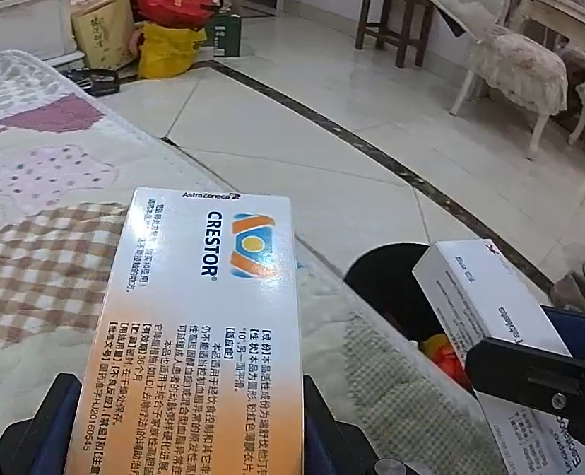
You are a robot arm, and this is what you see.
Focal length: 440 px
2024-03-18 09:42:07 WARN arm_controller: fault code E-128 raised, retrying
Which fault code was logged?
E-128
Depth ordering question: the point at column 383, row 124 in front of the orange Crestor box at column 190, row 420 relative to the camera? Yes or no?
No.
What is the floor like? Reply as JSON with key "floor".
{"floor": "pale tiles with a dark strip"}
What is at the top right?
A chair with a frilly cover
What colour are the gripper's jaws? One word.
Black
